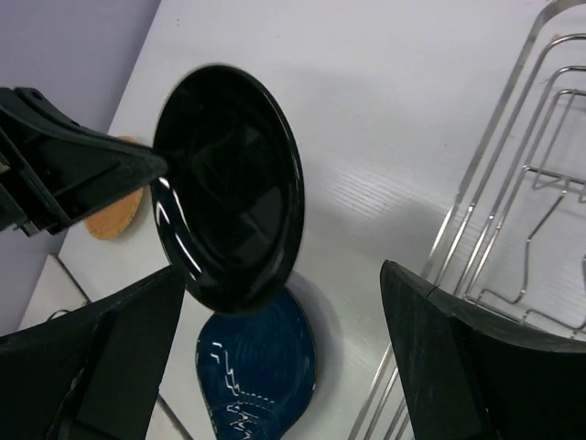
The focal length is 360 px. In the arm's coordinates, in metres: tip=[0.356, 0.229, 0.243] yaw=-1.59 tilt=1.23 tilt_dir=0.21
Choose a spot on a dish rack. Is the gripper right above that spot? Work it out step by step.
Dish rack: at (522, 192)
Going straight down, the gripper lands at: (422, 299)
Offset right in the image ≈ 0.090 m
Offset up in the image ≈ 0.080 m
Image right, in the arm's axes = (cos(yaw), sin(yaw)) = (cos(-1.59), sin(-1.59)) = (-0.019, -1.000)
Image up, in the arm's axes = (-sin(yaw), cos(yaw)) = (1.000, -0.019)
Move = offset right * image right + offset up * image up = 0.090 * (-0.019, -1.000) + 0.080 * (1.000, -0.019) = (0.078, -0.092) m
Target = tip + move = (0.356, 0.229) + (0.078, -0.092) = (0.434, 0.137) m
Length of the move = sqrt(0.078^2 + (-0.092)^2) = 0.121 m
Lined up (within 0.02 m)? 0.121 >= 0.02, so no
